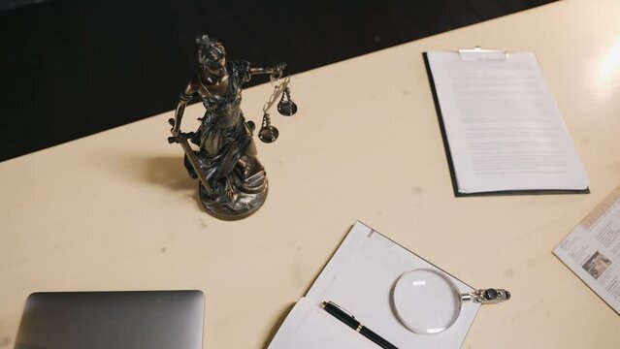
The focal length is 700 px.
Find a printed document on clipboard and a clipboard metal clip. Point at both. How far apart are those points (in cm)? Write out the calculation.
Printed document on clipboard: at (502, 124), depth ≈ 126.6 cm
Clipboard metal clip: at (482, 54), depth ≈ 134.7 cm
Offset in the image plane ≈ 14.1 cm
Depth offset = 134.7 − 126.6 = 8.1 cm
Total distance = √(offset in the image plane² + depth offset²) = √(14.1² + 8.1²) = 16.3 cm
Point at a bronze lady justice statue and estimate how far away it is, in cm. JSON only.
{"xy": [222, 136], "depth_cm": 102.6}
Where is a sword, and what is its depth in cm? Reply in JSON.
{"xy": [188, 154], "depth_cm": 102.1}
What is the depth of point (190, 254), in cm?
113.0
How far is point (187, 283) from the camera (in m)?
1.105
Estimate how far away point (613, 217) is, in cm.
118.0
